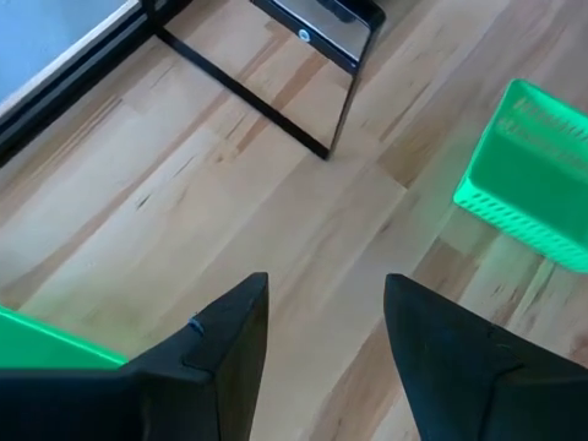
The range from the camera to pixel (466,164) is 36.3 centimetres.
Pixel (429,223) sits 34.5 centimetres from the camera.
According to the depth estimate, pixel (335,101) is 37.1 centimetres from the camera.
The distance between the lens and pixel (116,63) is 35.8 centimetres.
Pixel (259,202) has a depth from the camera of 33.7 centimetres.
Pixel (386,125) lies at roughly 36.9 centimetres from the camera.
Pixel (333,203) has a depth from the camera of 34.2 centimetres.
